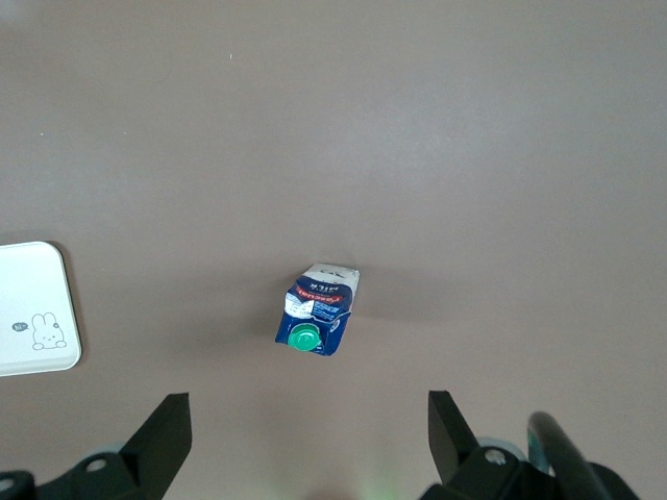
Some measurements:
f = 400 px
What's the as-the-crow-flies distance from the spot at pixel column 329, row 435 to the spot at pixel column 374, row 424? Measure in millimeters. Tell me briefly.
Somewhere around 79 mm.
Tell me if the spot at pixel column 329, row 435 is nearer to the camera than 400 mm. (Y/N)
N
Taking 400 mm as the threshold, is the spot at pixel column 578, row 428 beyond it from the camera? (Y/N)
Y
